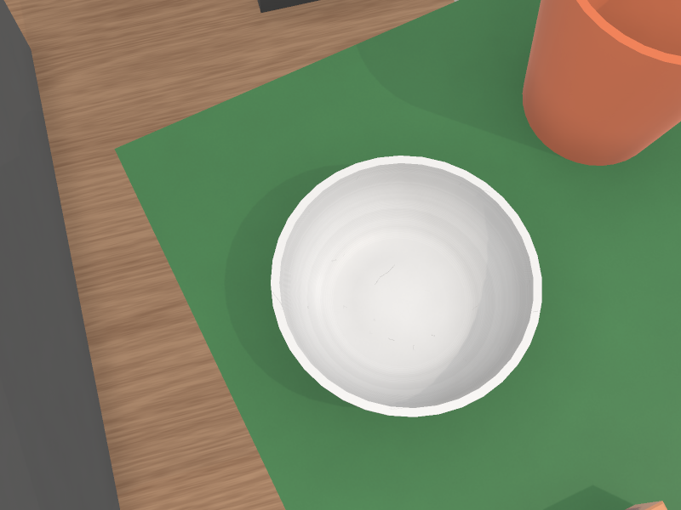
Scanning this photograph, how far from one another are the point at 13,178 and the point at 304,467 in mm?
696

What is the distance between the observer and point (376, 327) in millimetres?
345

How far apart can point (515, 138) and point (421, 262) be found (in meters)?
0.068

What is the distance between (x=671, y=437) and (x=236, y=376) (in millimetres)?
162

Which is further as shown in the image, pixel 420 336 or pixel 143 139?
pixel 143 139

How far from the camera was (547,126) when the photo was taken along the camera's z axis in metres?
0.360

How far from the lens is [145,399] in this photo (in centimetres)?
110.3

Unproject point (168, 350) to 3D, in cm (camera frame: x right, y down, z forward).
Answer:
(-20.8, 11.6, 112.3)

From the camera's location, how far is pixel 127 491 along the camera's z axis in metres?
1.070

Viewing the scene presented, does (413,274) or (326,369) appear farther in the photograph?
(413,274)

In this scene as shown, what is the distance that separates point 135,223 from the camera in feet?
3.843

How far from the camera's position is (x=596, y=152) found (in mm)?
357

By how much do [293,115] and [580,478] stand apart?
0.586 feet

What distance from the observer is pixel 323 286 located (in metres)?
0.347

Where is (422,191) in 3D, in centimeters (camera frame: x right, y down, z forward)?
(3.1, -2.4, 34.8)

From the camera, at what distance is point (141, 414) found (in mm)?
1098

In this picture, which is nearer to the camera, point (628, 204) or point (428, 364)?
point (428, 364)

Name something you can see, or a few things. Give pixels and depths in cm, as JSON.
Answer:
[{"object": "bowl", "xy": [406, 286], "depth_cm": 35.0}]
